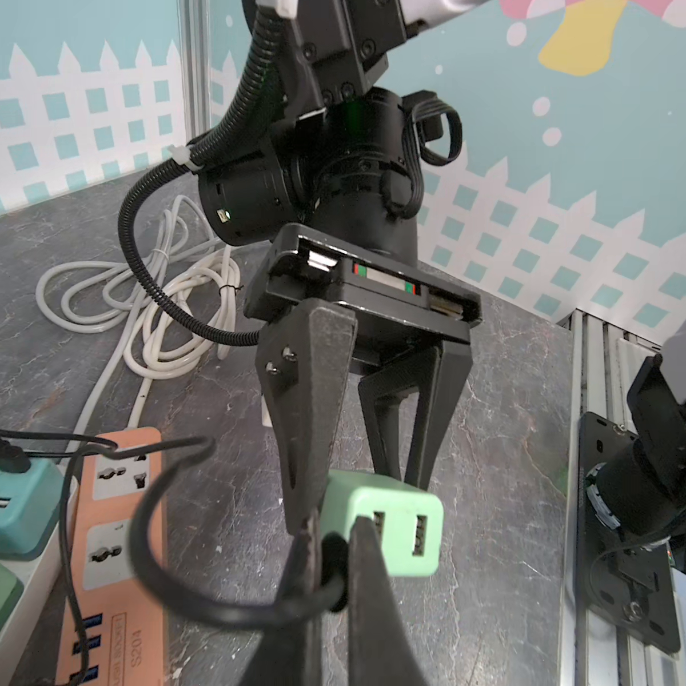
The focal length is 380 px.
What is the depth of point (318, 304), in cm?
13.9
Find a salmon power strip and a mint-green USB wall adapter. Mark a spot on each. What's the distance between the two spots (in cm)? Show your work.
Salmon power strip: at (113, 515), depth: about 24.1 cm
Mint-green USB wall adapter: at (405, 510), depth: about 13.2 cm
Difference across the image: about 17.1 cm
Depth difference = 24.1 - 13.2 = 10.9 cm
Straight-line distance = sqrt(difference across the image^2 + depth difference^2) = sqrt(17.1^2 + 10.9^2) = 20.3 cm
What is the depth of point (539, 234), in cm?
55.7
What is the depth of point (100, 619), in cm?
20.6
